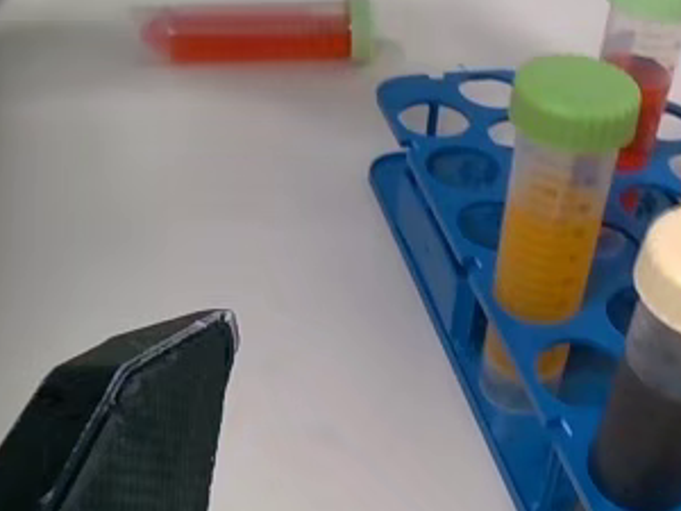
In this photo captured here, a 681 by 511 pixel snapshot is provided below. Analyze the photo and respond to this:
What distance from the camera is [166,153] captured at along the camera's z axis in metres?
0.403

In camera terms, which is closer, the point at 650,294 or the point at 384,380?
the point at 650,294

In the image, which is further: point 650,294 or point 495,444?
point 495,444

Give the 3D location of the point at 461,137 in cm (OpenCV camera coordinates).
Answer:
(4.7, -4.5, 34.0)

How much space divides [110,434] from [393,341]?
0.251 meters

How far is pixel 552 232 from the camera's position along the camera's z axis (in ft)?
0.793

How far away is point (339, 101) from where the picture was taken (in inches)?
17.40

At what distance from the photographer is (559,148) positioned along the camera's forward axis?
0.741 feet

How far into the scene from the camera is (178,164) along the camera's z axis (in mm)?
398

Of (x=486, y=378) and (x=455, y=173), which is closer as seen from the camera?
(x=486, y=378)

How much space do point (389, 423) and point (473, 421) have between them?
28 millimetres

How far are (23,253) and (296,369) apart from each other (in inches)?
4.64

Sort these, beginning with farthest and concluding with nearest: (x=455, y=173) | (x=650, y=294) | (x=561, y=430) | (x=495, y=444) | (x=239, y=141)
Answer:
(x=239, y=141) → (x=455, y=173) → (x=495, y=444) → (x=561, y=430) → (x=650, y=294)

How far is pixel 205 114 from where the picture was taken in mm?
429

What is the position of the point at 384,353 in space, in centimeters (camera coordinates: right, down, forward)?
(1.6, 3.5, 31.6)

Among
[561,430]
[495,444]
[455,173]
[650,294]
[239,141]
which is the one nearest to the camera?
[650,294]

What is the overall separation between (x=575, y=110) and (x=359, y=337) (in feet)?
0.434

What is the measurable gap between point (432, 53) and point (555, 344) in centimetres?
26.5

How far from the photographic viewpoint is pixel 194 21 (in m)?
0.448

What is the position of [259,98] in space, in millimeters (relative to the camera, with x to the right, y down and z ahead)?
(-38, -75, 441)

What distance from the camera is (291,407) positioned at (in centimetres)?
29.7

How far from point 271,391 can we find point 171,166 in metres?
0.135

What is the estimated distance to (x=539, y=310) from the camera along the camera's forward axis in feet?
0.842
